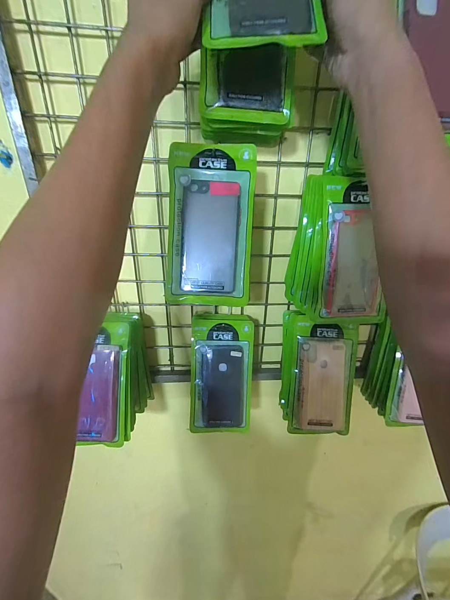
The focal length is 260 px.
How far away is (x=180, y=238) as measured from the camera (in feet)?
1.092

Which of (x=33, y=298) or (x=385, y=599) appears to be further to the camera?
(x=385, y=599)

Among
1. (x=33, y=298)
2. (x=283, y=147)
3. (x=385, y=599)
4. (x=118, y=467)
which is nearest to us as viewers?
(x=33, y=298)

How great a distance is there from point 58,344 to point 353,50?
1.092 ft

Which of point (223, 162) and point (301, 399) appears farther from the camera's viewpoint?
point (301, 399)

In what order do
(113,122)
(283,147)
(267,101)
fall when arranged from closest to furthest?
1. (113,122)
2. (267,101)
3. (283,147)

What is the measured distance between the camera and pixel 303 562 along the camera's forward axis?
3.838ft

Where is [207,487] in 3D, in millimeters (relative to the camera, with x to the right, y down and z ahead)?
(-52, 551, 755)

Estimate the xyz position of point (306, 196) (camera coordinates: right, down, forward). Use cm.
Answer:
(12.8, -16.4, 40.7)

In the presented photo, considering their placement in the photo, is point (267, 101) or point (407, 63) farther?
point (267, 101)

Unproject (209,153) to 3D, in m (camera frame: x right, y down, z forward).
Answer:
(-0.020, -0.192, 0.336)

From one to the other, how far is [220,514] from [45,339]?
0.930 meters

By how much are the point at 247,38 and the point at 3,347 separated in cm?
31.8

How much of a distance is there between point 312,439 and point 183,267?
64.2 cm

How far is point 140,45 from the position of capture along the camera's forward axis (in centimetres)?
19.4

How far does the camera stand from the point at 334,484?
1.266m

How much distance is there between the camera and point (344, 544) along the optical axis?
1.175 m

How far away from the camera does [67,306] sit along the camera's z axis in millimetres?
163

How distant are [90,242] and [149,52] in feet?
0.528

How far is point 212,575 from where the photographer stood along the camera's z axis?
97.8cm

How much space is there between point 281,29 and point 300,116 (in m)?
0.195

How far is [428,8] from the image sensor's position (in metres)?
0.270

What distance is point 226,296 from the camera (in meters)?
0.342
